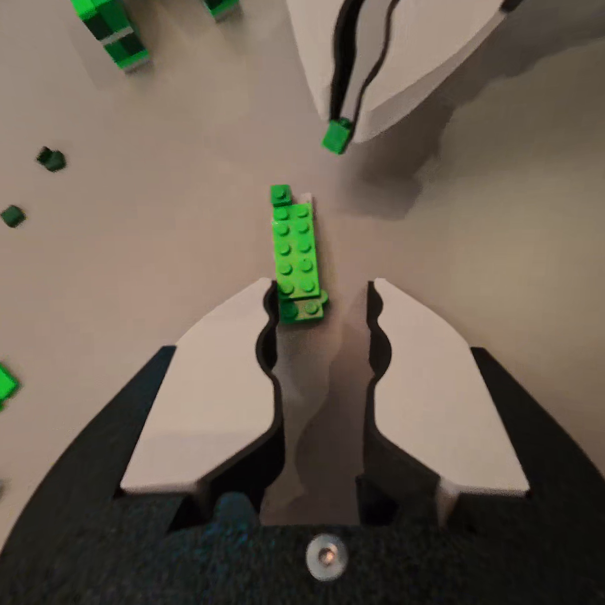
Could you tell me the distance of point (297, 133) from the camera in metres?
0.167

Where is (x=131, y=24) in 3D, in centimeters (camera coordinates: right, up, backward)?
(-7.8, 12.8, -17.3)

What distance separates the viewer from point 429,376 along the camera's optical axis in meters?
0.083

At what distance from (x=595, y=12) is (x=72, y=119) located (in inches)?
9.93

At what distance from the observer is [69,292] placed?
0.551ft

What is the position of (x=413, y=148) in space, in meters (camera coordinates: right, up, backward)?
(0.050, 0.068, -0.157)

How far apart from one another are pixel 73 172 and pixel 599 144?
9.35 inches

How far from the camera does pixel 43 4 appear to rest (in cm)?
20.8

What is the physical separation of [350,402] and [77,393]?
0.378ft

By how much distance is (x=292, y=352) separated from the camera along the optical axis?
146mm

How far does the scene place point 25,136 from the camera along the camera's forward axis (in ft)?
0.626

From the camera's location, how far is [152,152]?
0.582 feet

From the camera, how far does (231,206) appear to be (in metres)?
0.165

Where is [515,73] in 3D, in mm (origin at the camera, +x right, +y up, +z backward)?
(96, 102, -156)

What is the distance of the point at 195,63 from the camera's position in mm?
184
